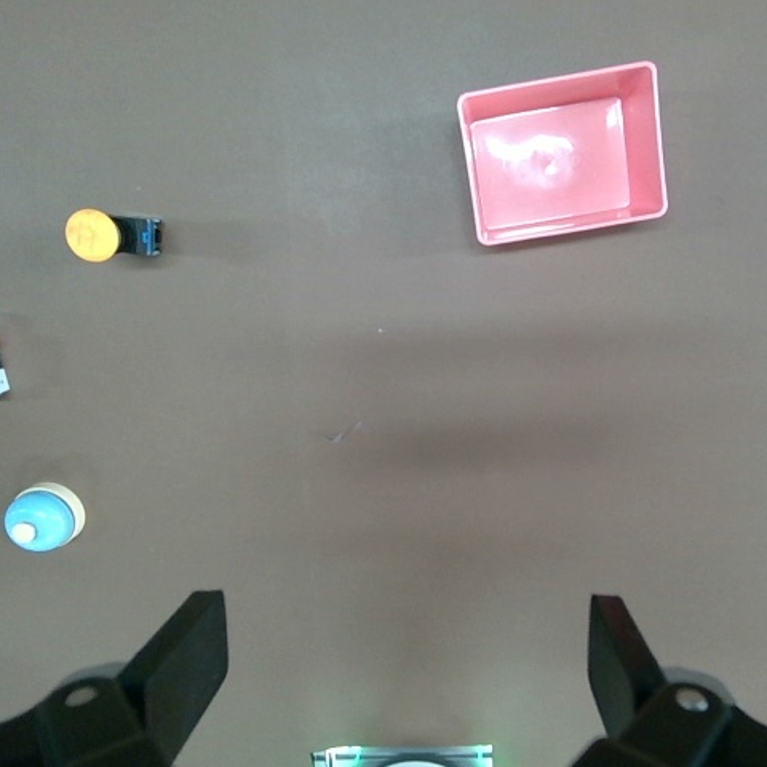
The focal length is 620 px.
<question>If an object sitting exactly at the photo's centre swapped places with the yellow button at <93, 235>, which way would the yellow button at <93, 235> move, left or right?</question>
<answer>right</answer>
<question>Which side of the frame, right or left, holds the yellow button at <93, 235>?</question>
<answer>left</answer>
